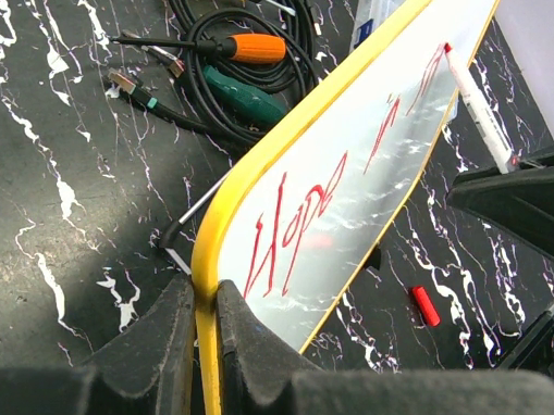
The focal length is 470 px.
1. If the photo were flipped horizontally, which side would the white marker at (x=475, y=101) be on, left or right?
left
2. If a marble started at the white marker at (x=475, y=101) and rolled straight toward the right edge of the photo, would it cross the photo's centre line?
no
